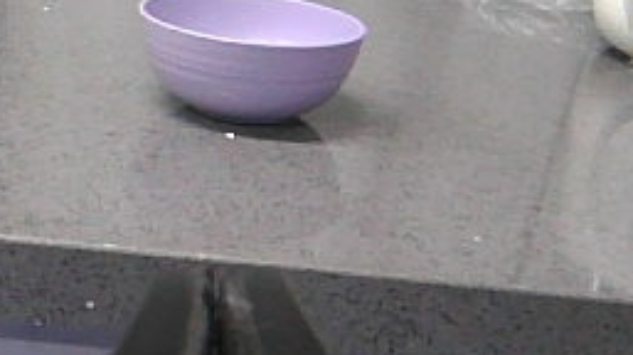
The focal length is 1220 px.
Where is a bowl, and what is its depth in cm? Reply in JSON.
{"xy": [247, 55], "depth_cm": 65.6}
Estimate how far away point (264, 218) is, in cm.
57.0
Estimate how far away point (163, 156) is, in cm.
63.7
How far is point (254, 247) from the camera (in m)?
0.535
